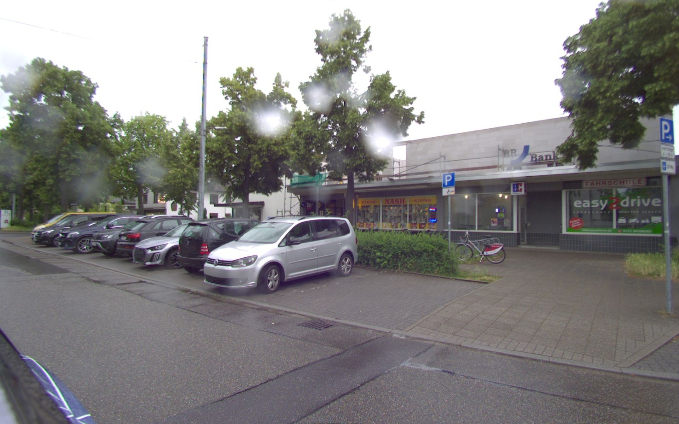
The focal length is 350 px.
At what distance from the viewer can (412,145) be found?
865 inches

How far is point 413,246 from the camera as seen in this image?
34.0 ft

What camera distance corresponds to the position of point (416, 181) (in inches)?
807

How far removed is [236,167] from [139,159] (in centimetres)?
1680

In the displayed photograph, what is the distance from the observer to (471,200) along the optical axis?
2324cm

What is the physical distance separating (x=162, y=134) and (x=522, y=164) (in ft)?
106

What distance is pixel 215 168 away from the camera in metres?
20.4

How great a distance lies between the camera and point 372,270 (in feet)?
35.4

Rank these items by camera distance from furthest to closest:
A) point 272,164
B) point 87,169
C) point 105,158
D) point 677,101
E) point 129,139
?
point 129,139 > point 105,158 > point 87,169 > point 272,164 > point 677,101

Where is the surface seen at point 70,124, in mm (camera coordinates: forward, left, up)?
(25122, 18805, 5968)

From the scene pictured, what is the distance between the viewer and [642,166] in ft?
46.4

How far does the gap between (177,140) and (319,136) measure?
1972cm

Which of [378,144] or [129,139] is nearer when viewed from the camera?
[378,144]

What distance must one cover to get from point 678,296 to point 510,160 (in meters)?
12.4

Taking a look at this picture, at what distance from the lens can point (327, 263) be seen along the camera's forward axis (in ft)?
29.4

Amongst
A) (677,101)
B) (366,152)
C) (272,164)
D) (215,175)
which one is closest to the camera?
(677,101)

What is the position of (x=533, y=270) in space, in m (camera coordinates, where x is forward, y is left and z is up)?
(10.87, -6.13, -1.78)

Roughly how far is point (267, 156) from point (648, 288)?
59.0ft

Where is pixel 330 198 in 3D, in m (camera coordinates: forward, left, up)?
(26.64, 0.30, 0.95)

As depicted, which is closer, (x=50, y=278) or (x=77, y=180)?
(x=50, y=278)

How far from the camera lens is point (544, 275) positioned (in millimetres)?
9596

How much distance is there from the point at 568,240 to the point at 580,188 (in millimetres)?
2479
